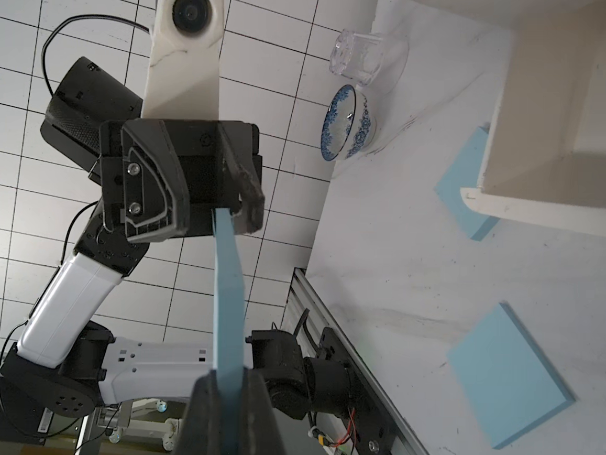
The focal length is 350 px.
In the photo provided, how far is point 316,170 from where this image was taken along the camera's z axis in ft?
2.54

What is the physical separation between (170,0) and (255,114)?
56.9cm

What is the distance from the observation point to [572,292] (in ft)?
1.01

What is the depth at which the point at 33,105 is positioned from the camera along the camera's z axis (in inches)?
22.18

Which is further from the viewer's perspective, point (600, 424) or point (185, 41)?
point (600, 424)

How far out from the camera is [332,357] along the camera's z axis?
580mm

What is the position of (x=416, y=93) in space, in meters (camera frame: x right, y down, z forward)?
(0.151, -0.175, 0.518)

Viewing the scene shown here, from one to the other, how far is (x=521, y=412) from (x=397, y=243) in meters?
0.22

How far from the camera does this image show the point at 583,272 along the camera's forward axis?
0.30m

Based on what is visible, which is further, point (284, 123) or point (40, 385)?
point (284, 123)

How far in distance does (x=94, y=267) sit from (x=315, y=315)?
435 millimetres

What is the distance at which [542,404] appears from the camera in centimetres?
31.3

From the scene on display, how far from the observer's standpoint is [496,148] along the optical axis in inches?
11.39

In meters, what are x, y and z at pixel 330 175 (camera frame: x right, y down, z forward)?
(0.052, -0.108, 0.792)

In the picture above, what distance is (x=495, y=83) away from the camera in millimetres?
398

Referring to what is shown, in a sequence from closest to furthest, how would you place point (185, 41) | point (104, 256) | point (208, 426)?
point (208, 426), point (185, 41), point (104, 256)

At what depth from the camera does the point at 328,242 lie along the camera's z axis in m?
0.69

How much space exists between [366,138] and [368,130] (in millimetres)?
13

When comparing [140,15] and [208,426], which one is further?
[140,15]

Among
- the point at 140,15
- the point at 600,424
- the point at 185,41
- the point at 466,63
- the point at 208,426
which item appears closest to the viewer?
the point at 208,426

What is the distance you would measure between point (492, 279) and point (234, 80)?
0.54m

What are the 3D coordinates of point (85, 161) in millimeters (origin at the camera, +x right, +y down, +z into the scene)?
(-167, -46, 239)

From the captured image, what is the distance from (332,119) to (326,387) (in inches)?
16.13
